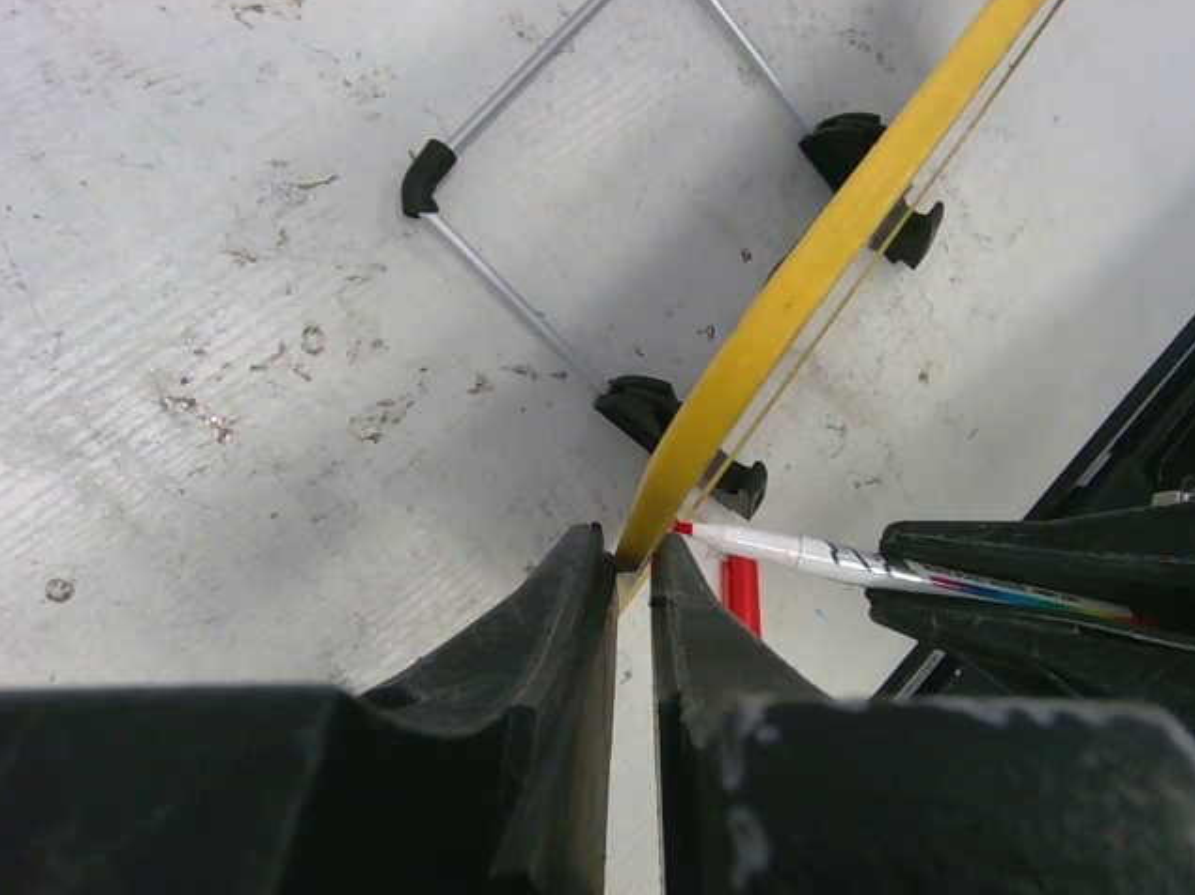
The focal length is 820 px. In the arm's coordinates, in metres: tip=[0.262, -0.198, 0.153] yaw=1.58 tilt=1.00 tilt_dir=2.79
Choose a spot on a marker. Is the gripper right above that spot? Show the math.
Marker: at (830, 561)
Spot straight below the gripper: (444, 511)
Error right in the picture ≈ 0.076 m
Error up in the picture ≈ -0.010 m
Picture right, in the arm's axes = (cos(yaw), sin(yaw)) = (cos(1.58), sin(1.58)) = (-0.009, 1.000)
Picture up, in the arm's axes = (-sin(yaw), cos(yaw)) = (-1.000, -0.009)
Move = error right · picture right + error up · picture up = 0.076 · (-0.009, 1.000) + (-0.010) · (-1.000, -0.009) = (0.009, 0.076) m
Target = tip + move = (0.262, -0.198) + (0.009, 0.076) = (0.271, -0.122) m
Distance to move = √(0.009² + 0.076²) = 0.077 m
Lined up (within 0.02 m)? 0.077 ≥ 0.02, so no
